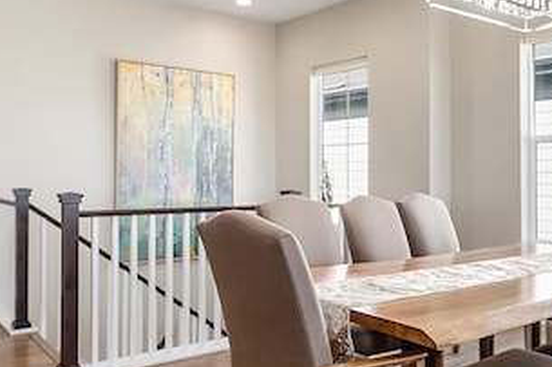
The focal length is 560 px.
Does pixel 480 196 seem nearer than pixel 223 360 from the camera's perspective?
No

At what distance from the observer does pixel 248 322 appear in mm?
1786

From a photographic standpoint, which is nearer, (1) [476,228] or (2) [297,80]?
(1) [476,228]

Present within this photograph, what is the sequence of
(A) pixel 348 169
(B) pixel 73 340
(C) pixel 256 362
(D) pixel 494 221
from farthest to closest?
(A) pixel 348 169
(D) pixel 494 221
(B) pixel 73 340
(C) pixel 256 362

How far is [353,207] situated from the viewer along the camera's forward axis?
309 cm

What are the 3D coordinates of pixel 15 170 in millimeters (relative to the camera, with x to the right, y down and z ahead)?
(-2222, -112, 4688)

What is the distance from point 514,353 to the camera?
216 centimetres

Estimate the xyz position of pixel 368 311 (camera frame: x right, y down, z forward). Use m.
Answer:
(0.30, 0.41, 1.83)

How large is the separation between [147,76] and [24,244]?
6.95ft

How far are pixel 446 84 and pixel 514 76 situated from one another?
58 centimetres

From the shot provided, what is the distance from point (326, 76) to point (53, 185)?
9.68 ft

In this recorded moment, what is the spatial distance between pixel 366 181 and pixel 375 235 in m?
2.36

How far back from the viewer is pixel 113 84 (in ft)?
17.1

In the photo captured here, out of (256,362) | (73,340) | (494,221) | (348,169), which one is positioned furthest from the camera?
(348,169)

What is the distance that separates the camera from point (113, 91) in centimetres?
520

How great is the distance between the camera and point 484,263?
2.78 metres

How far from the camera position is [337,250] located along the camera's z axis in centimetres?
290

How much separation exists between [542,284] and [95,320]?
235 centimetres

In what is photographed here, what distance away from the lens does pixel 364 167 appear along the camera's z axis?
17.8ft

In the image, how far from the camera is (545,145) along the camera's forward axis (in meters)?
4.31

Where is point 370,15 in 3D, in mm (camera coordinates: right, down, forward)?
(880, -1585, 5222)

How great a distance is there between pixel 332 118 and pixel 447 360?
2.98m

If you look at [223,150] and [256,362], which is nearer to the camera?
[256,362]
